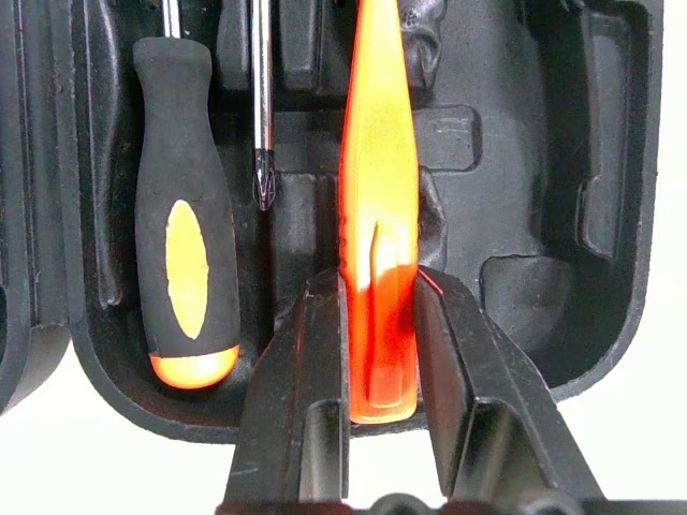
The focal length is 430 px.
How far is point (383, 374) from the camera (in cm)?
9.1
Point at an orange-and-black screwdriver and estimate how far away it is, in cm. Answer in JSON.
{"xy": [186, 246], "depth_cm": 9.5}
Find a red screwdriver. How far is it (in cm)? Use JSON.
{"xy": [379, 161], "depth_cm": 9.0}
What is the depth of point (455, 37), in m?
0.119
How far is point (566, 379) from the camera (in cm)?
10.4
